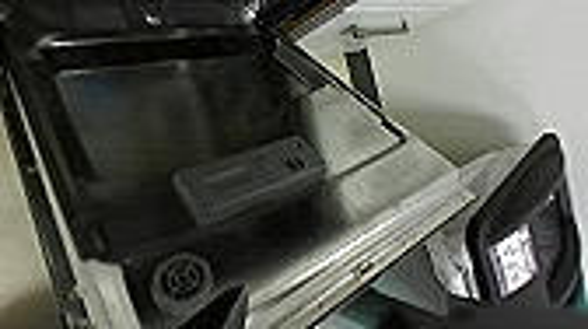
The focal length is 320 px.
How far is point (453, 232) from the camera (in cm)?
58.9
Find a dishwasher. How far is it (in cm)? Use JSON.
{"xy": [264, 201], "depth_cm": 42.1}
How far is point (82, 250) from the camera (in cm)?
31.5
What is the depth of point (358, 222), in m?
0.428
